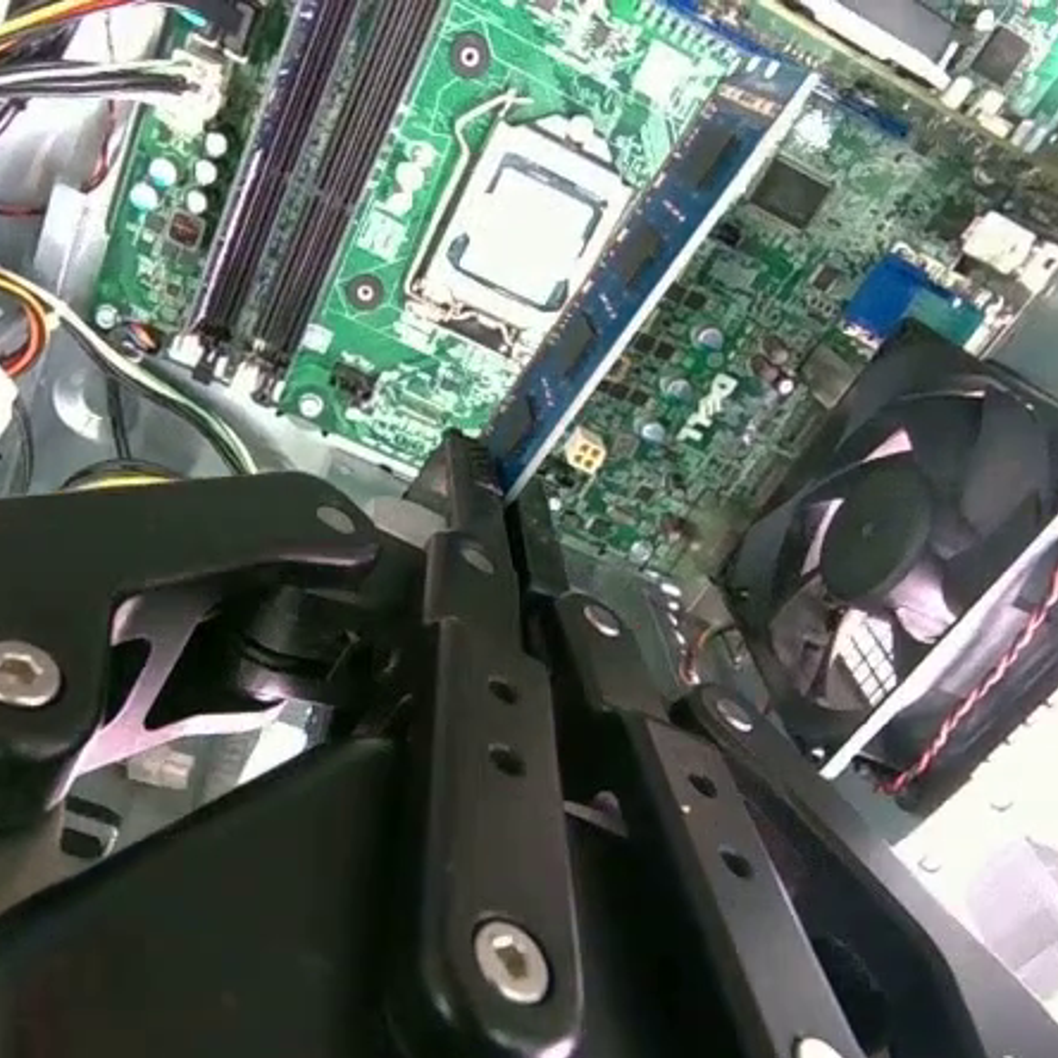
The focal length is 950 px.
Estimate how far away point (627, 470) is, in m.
0.334
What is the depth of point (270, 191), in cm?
28.2
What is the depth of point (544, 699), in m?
0.096
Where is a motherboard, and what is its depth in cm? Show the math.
Position in the image: (542, 160)
Edges: (98, 288), (1047, 288)
Apparent size = 1047 - 98 = 949 px
True size ≈ 28.1 cm
Distance from the camera = focal length × true size / apparent size = 950 × 28.1 / 949 = 28.1 cm
